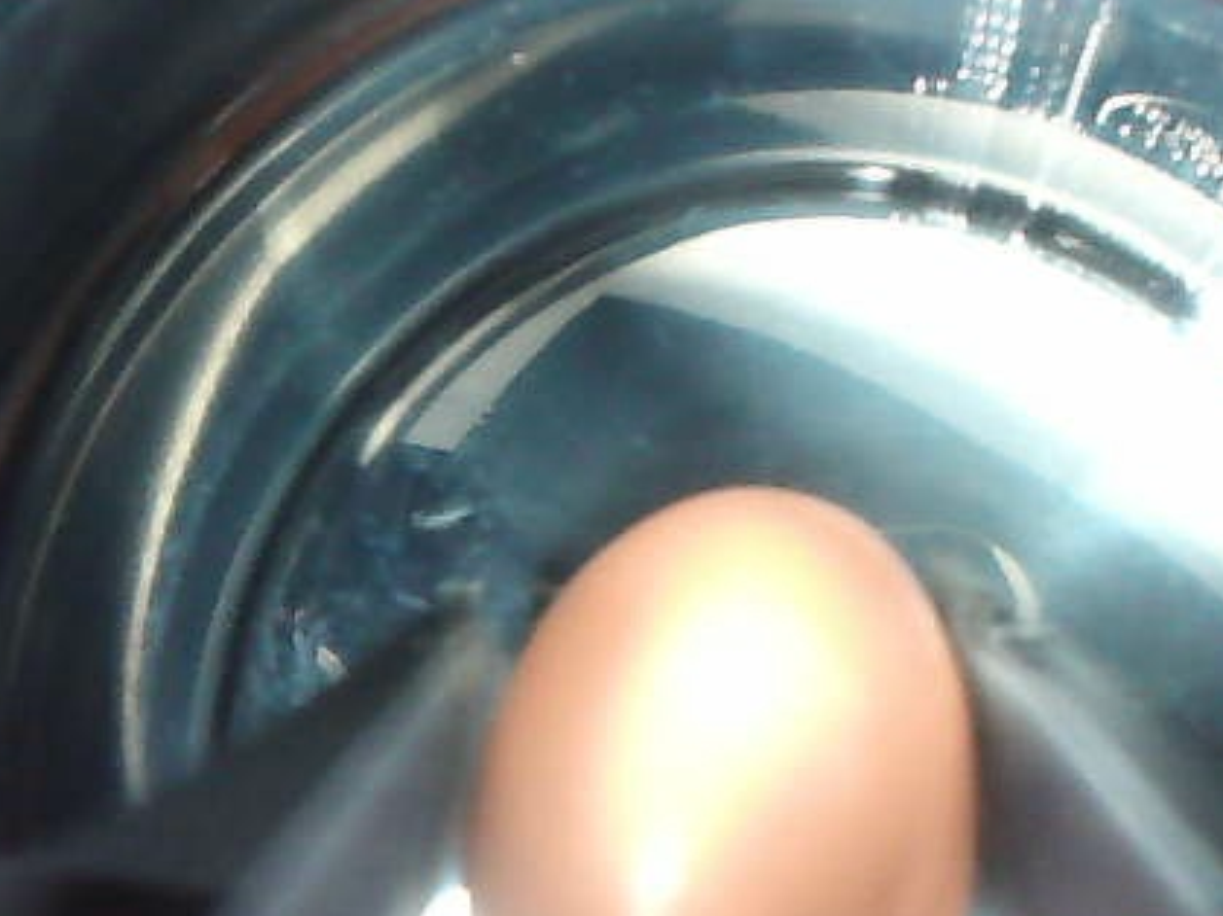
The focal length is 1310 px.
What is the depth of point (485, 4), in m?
0.14
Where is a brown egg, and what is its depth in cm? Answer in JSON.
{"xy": [731, 771], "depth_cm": 9.2}
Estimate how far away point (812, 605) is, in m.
0.10
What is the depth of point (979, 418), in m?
0.17
